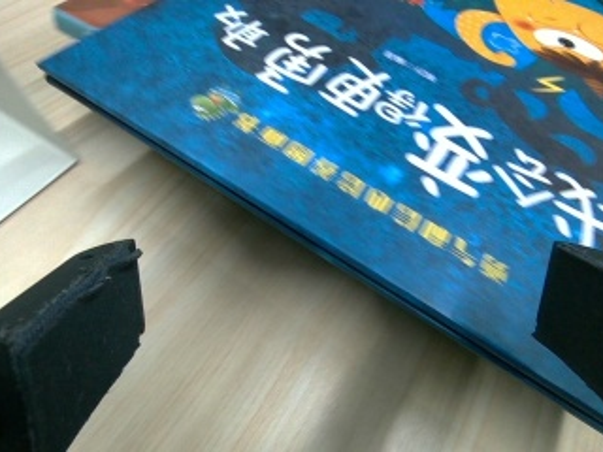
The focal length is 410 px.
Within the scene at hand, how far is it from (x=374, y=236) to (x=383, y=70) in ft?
0.29

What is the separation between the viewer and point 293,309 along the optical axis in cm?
14.8

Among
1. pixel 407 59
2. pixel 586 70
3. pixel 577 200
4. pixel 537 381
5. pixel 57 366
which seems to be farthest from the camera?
pixel 586 70

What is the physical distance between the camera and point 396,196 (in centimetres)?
12.2

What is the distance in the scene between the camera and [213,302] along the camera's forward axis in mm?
144

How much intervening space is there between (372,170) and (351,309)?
5.4 centimetres

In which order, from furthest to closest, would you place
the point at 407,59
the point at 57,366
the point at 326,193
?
1. the point at 407,59
2. the point at 326,193
3. the point at 57,366

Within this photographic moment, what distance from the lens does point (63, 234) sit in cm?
14.8

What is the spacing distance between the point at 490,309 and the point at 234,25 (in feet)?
0.47

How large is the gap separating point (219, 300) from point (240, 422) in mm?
41

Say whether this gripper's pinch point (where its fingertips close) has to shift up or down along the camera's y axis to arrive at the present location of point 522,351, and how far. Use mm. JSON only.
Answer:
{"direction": "down", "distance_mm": 23}

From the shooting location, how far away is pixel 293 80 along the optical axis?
0.501ft

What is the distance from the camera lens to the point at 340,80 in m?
0.16

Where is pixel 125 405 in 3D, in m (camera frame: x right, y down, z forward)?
(-0.053, 0.054, 0.123)

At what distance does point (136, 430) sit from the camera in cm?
12.1

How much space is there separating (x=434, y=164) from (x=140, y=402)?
12.0cm

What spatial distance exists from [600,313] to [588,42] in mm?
201

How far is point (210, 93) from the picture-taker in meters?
0.14

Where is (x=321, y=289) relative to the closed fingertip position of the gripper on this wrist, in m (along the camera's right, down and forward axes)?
(-0.003, 0.016, 0.041)

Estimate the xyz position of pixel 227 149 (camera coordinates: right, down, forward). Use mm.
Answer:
(-22, -22, 120)

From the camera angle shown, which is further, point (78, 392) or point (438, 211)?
point (438, 211)

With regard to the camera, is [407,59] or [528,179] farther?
[407,59]

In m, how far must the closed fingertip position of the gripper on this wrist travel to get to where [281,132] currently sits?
0.04

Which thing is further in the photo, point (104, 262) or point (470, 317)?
point (470, 317)

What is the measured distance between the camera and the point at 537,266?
11.4 centimetres

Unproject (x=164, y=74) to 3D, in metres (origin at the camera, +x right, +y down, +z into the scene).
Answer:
(-0.046, -0.052, 0.139)

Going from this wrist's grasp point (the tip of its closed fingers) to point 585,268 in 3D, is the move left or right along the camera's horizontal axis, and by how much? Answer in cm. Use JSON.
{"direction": "right", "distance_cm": 4.3}
